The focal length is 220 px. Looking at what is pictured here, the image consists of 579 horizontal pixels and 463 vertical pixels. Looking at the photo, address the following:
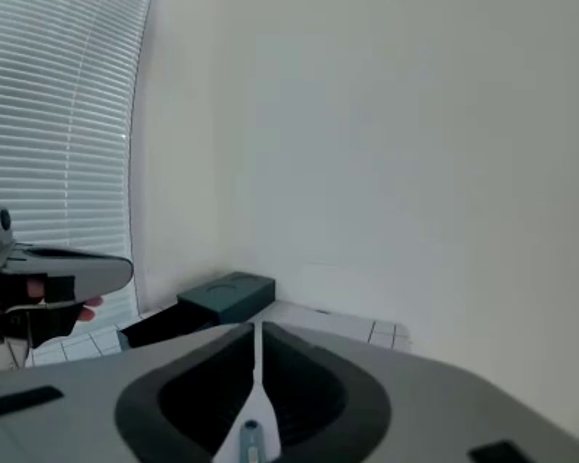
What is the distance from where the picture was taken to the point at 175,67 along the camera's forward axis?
0.52 metres

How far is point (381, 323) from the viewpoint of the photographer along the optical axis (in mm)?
488

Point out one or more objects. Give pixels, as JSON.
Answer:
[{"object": "knife", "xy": [249, 459]}]

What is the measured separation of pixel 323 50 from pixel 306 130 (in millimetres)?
233

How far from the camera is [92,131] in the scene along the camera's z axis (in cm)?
36.9

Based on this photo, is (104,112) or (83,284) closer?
(83,284)

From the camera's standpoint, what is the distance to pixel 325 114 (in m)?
0.51

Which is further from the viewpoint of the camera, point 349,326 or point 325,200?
point 325,200

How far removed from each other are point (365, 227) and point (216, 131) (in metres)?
0.56

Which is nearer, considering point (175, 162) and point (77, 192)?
point (77, 192)

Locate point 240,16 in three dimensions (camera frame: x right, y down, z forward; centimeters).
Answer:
(-14.9, -77.6, 58.0)

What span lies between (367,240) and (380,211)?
7.2cm

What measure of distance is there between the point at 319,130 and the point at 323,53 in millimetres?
222

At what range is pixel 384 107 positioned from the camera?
44.8 centimetres

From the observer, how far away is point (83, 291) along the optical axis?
11.7 centimetres

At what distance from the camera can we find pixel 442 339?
437 mm

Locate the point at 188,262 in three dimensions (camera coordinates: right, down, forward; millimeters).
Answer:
(-305, 98, 621)

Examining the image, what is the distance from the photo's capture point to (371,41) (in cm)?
43.1
